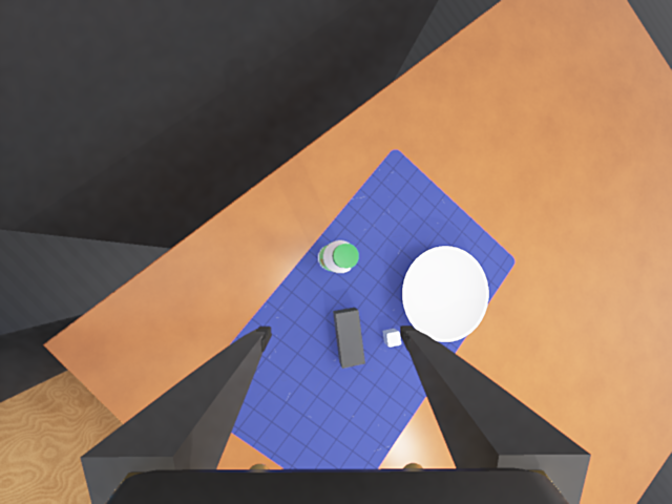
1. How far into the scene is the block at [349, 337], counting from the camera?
37.7 cm
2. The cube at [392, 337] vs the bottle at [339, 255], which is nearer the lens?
the bottle
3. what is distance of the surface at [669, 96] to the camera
55.6 cm
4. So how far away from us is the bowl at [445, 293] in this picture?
43.1 cm
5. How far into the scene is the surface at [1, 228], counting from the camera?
41.5 cm
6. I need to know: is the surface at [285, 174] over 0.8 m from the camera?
no
